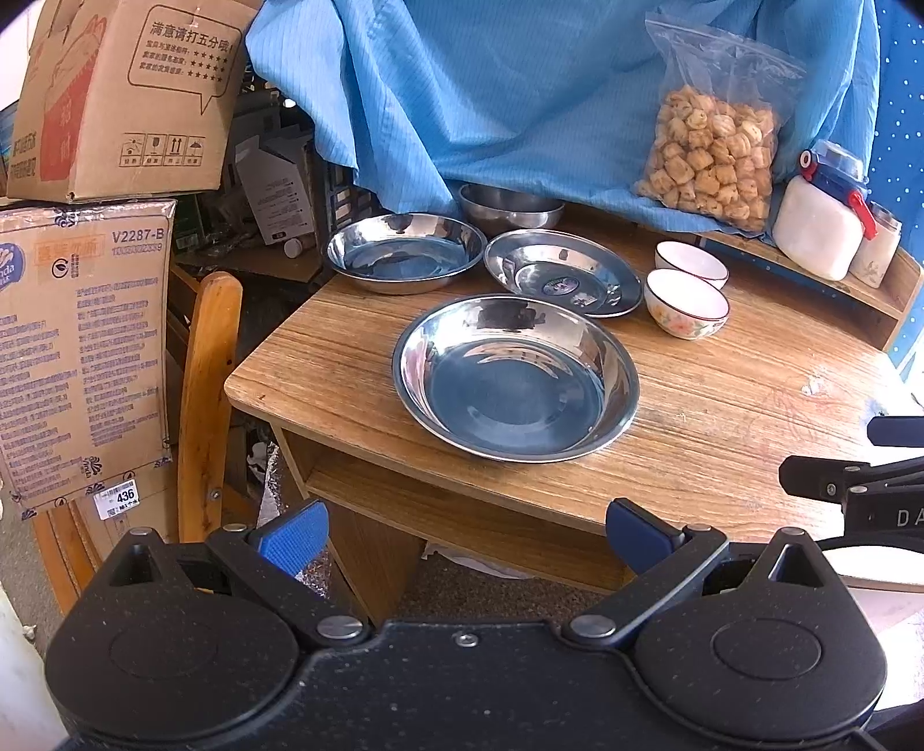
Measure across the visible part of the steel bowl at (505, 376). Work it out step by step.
Actual size ≈ 15.0 cm
Edges: (393, 357), (638, 402)
Size in the image = √((638 − 393)² + (402 − 357)²) = 249 px
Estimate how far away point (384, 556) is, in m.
0.662
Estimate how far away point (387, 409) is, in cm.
28.2
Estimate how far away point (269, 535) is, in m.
0.091
